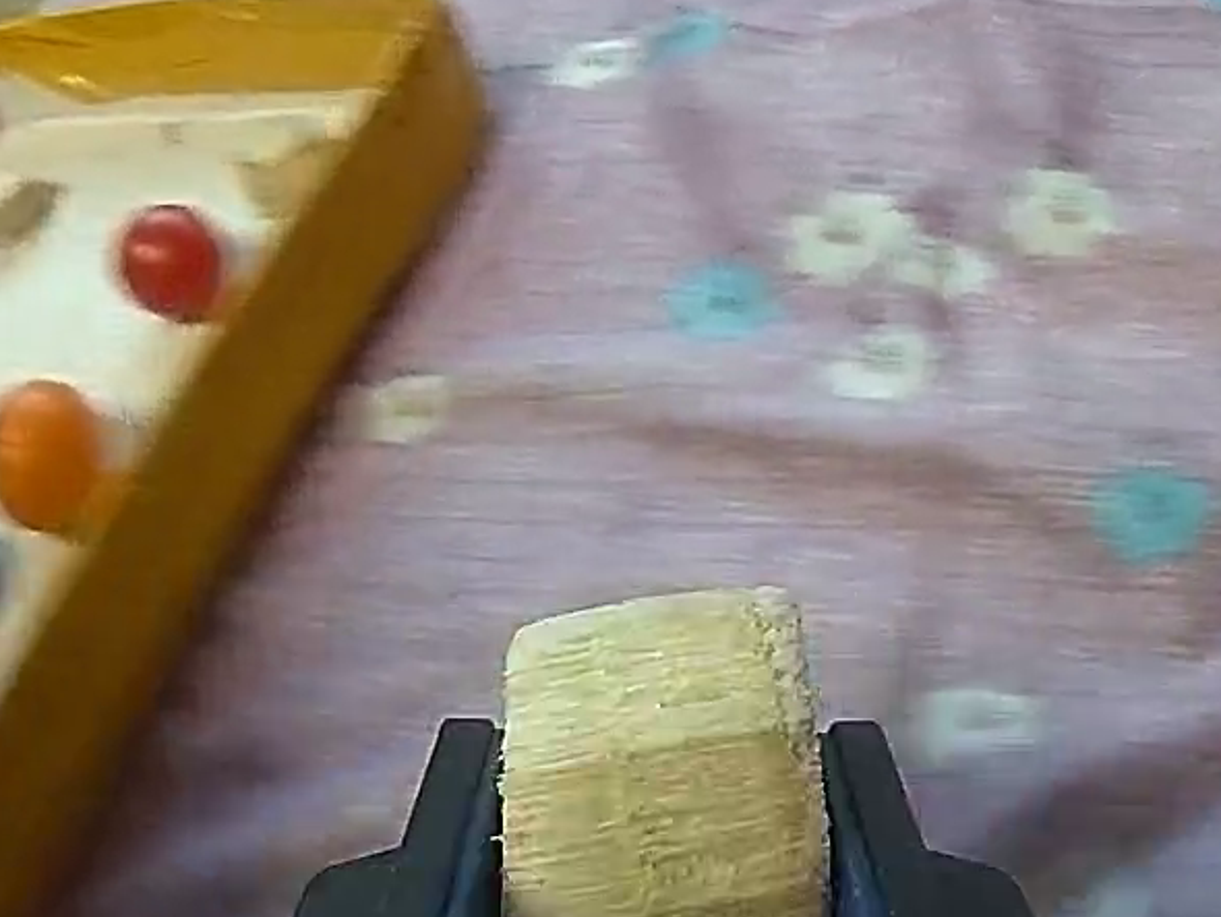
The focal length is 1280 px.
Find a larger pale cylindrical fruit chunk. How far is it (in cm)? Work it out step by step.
Location: (661, 723)
Endpoints: (501, 806), (819, 780)
Apparent span = sqrt((819 - 501)^2 + (806 - 780)^2) = 319 px
Real span: about 2.6 cm
Distance from the camera = focal length * real span / apparent span = 1280 * 2.6 / 319 = 10.4 cm
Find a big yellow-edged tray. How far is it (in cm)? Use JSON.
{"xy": [363, 228], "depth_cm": 28.5}
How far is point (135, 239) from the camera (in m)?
0.304
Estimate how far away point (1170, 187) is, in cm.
24.0
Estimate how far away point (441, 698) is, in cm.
22.5
